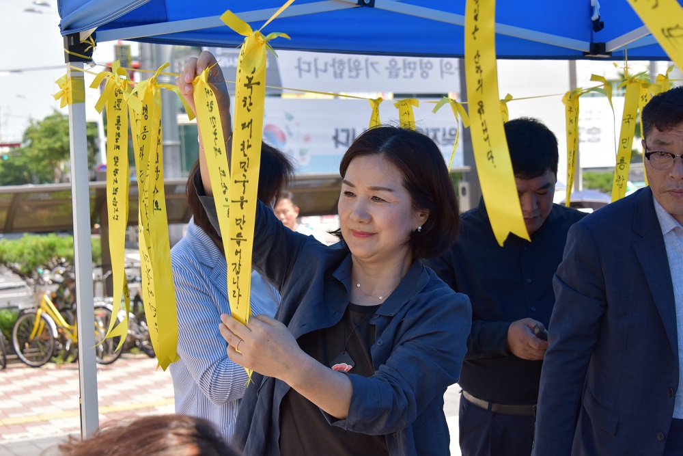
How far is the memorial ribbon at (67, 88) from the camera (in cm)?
268.0
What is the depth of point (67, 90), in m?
2.653
